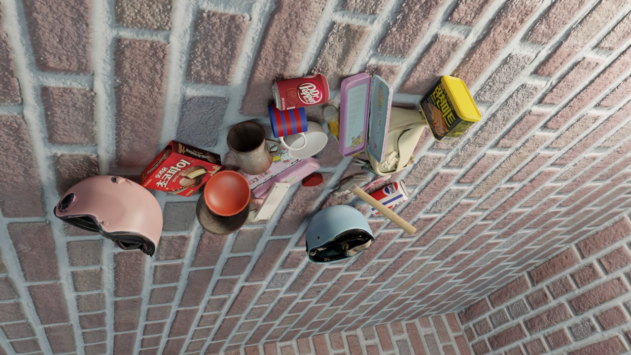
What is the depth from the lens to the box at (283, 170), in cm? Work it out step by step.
Opposite edges: (251, 192), (317, 159)
True size across the view: about 19.7 cm
Size in pixels = sqrt((317 - 251)^2 + (192 - 159)^2) = 74 px
Focal length: about 450 px
Depth = focal length * true size / size in pixels = 450 * 19.7 / 74 = 119.8 cm
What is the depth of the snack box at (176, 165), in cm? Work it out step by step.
Opposite edges: (140, 183), (219, 155)
True size across the view: about 20.8 cm
Size in pixels = sqrt((219 - 140)^2 + (183 - 155)^2) = 84 px
Depth = focal length * true size / size in pixels = 450 * 20.8 / 84 = 111.4 cm
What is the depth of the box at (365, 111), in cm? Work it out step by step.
Opposite edges: (361, 72), (353, 155)
True size across the view: about 19.1 cm
Size in pixels = sqrt((361 - 353)^2 + (155 - 72)^2) = 83 px
Depth = focal length * true size / size in pixels = 450 * 19.1 / 83 = 103.6 cm
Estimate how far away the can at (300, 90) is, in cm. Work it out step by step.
Opposite edges: (273, 96), (328, 87)
True size across the view: about 12.0 cm
Size in pixels = sqrt((328 - 273)^2 + (96 - 87)^2) = 56 px
Depth = focal length * true size / size in pixels = 450 * 12.0 / 56 = 96.4 cm
